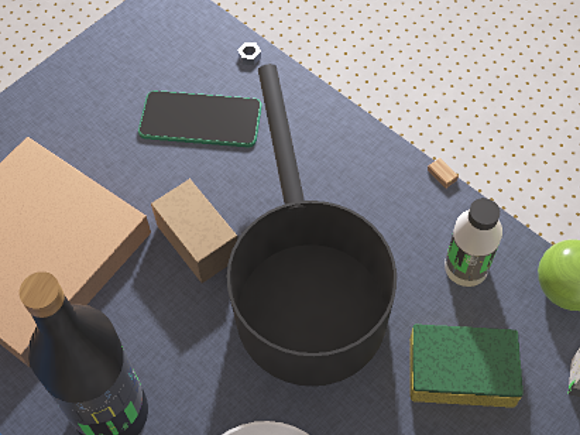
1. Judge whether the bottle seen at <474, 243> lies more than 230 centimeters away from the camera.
No
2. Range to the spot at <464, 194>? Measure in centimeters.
106.1 centimeters
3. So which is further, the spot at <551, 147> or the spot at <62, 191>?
The spot at <551, 147>
